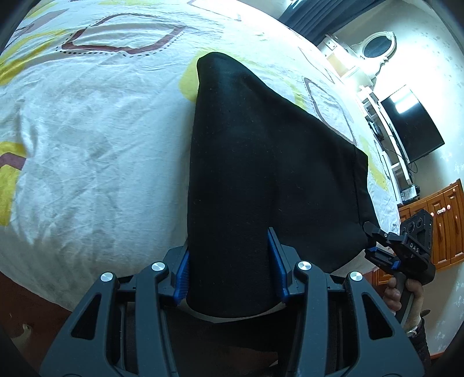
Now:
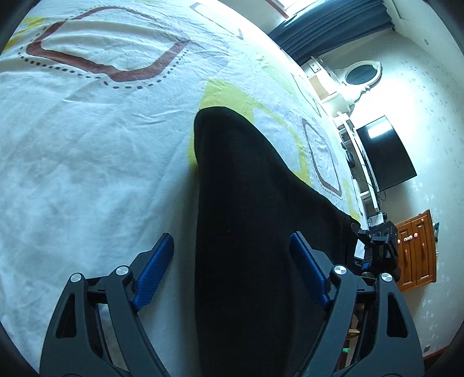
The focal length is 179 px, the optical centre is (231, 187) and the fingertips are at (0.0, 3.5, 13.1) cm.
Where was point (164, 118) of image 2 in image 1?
[163, 67]
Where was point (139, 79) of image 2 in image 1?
[146, 51]
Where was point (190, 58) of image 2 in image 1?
[186, 37]
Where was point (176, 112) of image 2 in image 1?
[172, 64]
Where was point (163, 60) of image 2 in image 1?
[164, 39]
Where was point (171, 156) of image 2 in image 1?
[166, 84]
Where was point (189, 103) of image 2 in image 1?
[183, 59]
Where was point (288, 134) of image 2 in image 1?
[283, 83]
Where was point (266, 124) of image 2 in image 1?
[256, 73]
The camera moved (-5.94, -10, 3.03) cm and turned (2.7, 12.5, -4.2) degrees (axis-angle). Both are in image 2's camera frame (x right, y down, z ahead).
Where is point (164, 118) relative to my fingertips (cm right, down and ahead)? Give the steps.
Match in image 1: (163, 67)
Lens distortion: too large to triangulate
Estimated depth ≈ 14.4 cm
Right of the camera ≈ -6.0 cm
Down from the camera ≈ -6.2 cm
From the fingertips = (right, down, depth) - fingertips = (-6.0, -6.2, 14.4) - (0.0, 3.5, 13.1) = (-6.0, -9.7, 1.3) cm
Between the fingers? no
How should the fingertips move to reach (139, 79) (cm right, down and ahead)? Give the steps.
Match in image 1: (146, 51)
Lens distortion: too large to triangulate
Estimated depth ≈ 13.7 cm
Right of the camera ≈ -9.2 cm
Down from the camera ≈ -10.7 cm
From the fingertips = (right, down, depth) - fingertips = (-9.2, -10.7, 13.7) - (0.0, 3.5, 13.1) = (-9.2, -14.2, 0.6) cm
Between the fingers? no
